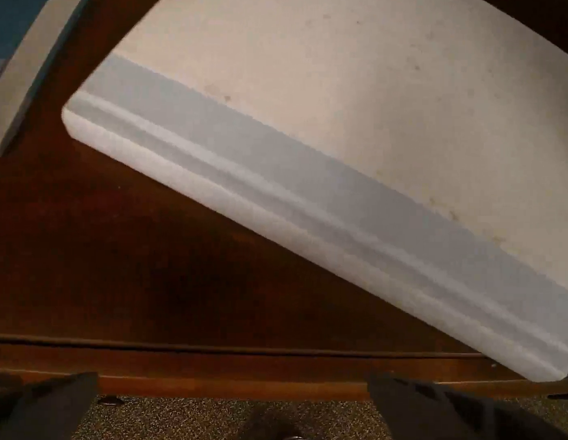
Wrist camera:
Is the camera more than 10 inches away from the spot at pixel <390, 246>?
Nope
Tell me how far into the scene the spot at pixel <357, 145> sits, measured from the camera. I need it in inches.
6.9 inches
Depth-wise, which is further back, the spot at pixel <512, 420> or the plain white book located at <357, 108>?
The plain white book located at <357, 108>
